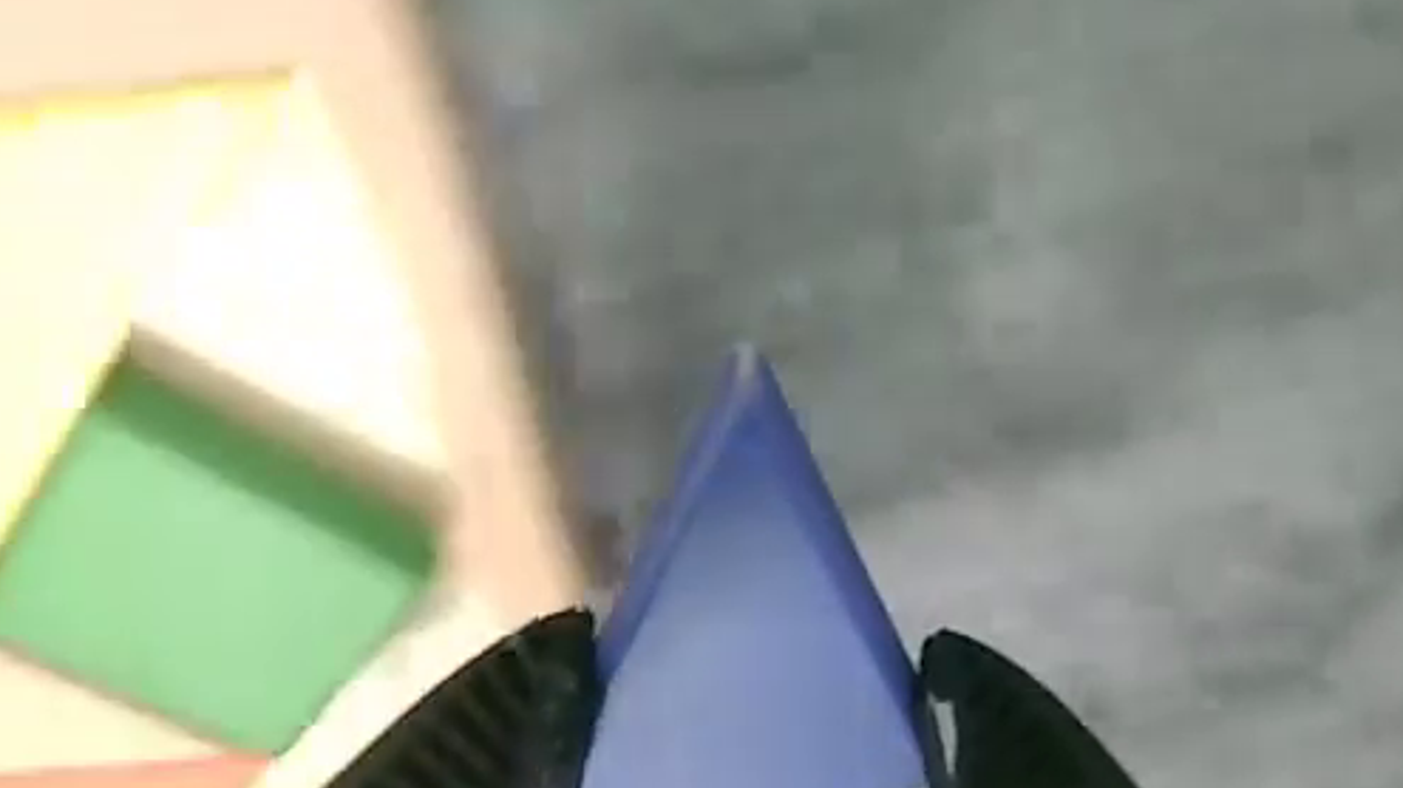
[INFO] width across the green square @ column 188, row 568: 3.5 cm.
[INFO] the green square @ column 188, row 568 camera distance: 13.0 cm.
